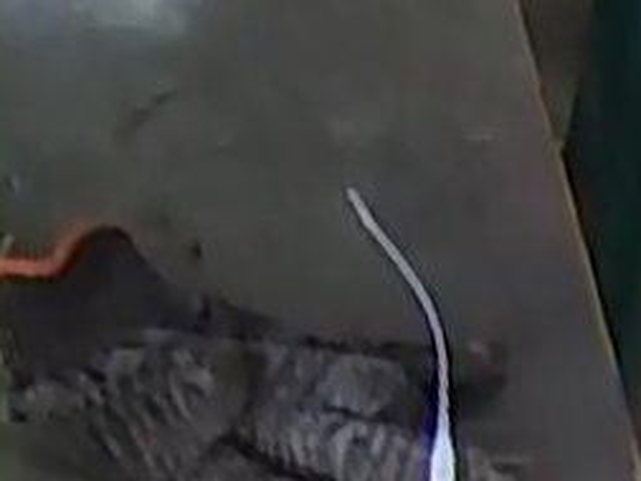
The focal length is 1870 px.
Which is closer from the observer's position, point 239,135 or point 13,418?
point 13,418

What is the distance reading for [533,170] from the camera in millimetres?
697

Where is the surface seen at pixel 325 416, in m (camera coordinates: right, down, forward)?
(0.002, 0.052, 0.553)

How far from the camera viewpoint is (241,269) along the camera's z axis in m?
0.668

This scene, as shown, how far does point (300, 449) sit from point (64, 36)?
0.311 meters

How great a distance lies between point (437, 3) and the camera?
79.9 centimetres

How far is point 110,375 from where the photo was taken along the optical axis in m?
0.590

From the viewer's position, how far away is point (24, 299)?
613 millimetres

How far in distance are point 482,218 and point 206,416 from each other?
0.162 m

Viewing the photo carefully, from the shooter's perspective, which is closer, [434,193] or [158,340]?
[158,340]

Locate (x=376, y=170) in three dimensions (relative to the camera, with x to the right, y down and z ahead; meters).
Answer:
(0.021, -0.027, 0.719)

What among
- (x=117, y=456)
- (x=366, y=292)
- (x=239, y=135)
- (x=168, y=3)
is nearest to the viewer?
(x=117, y=456)

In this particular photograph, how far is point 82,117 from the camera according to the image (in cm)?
74.4

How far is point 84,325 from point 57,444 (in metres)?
0.042

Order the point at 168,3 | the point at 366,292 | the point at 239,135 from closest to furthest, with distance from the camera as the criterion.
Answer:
the point at 366,292 → the point at 239,135 → the point at 168,3

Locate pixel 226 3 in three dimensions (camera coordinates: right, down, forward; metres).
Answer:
(-0.041, -0.103, 0.818)

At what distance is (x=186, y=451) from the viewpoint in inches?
22.29

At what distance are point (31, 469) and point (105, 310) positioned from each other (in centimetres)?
5.7

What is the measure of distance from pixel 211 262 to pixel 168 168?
2.66 inches

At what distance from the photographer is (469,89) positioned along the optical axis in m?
0.748

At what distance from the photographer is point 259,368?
22.36 inches

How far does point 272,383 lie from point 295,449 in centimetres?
2.2
